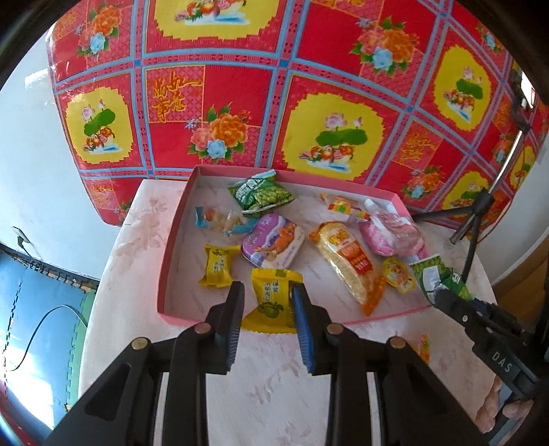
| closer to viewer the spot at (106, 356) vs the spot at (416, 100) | the spot at (106, 356) |
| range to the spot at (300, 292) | 0.108 meters |
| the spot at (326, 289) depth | 0.191 meters |
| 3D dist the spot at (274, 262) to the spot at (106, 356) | 0.172 meters |
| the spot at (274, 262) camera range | 0.180 meters |
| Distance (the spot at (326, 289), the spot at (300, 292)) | 0.094 meters |
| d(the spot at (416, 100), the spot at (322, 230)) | 0.192 meters |
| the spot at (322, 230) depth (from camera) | 0.209 meters |
